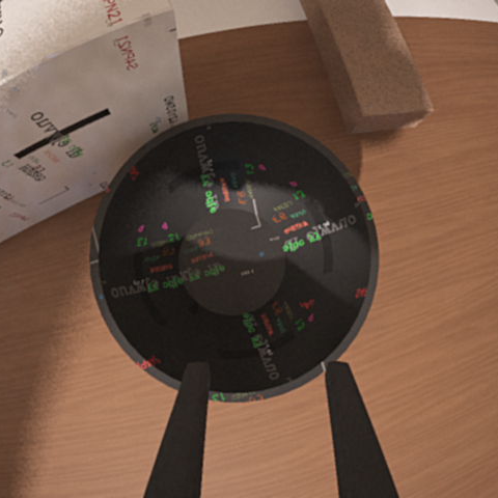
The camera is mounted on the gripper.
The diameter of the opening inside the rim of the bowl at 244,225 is 4.6 inches.
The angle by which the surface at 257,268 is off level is 0°.
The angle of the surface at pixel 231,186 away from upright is 39°.
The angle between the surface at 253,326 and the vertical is 40°.
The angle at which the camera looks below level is 82°.
